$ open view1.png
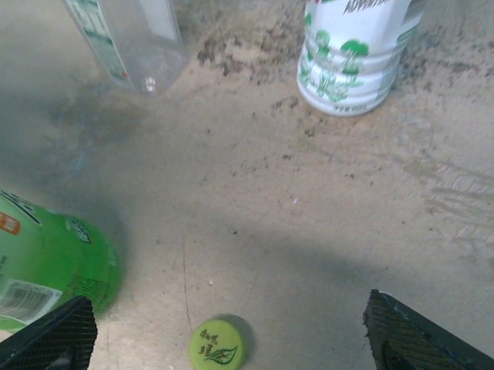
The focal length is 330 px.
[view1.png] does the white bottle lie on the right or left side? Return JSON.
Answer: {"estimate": "right"}
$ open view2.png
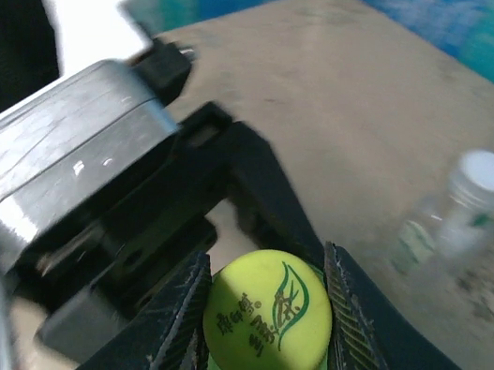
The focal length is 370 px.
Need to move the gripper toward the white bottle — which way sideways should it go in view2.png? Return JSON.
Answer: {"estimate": "right"}
